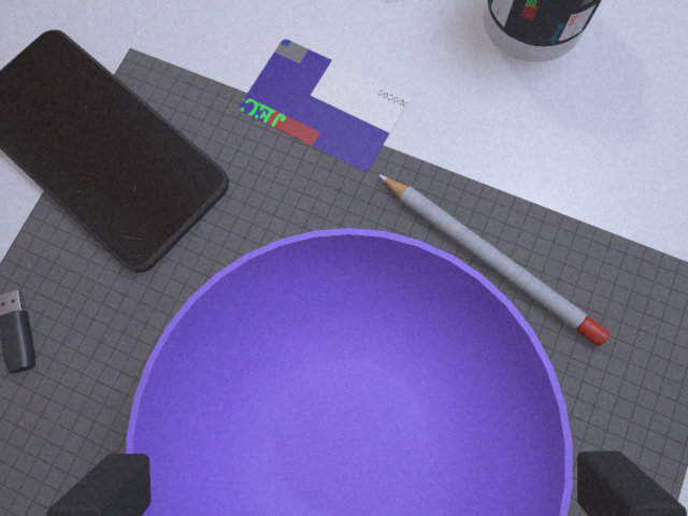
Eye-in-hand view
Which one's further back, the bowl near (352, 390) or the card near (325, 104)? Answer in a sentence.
Comparing the bowl near (352, 390) with the card near (325, 104), the object at greater depth is the card.
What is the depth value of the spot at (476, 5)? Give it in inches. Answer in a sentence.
Measured from the camera, the spot at (476, 5) is 13.9 in away.
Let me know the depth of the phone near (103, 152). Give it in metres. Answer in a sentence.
Measured from the camera, the phone near (103, 152) is 0.327 m away.
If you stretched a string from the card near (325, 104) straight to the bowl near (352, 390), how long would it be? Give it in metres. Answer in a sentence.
The Euclidean distance from the card near (325, 104) to the bowl near (352, 390) measures 0.163 m.
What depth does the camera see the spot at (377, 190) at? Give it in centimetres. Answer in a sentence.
The spot at (377, 190) lies at roughly 32.3 cm from the camera.
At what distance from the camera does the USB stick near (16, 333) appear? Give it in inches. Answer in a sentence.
From where the picture was taken, the USB stick near (16, 333) is about 11.8 in away.
